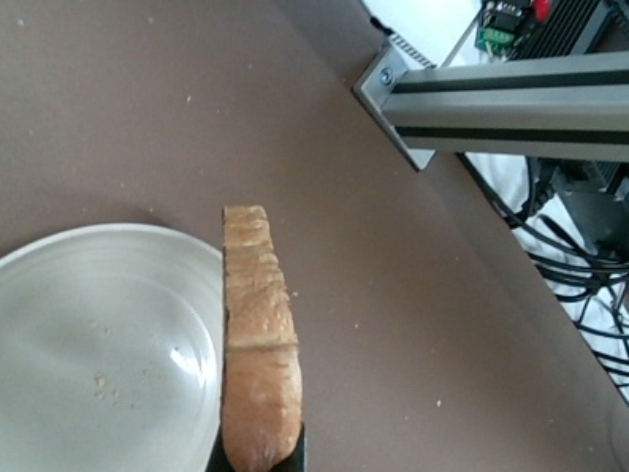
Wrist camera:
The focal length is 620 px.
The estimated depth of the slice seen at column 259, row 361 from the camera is 5 in.
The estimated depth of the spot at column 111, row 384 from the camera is 13 in.
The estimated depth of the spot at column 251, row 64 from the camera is 14 in.
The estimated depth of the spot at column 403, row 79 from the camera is 16 in.
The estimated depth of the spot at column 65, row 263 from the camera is 11 in.
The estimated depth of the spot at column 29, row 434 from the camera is 12 in.
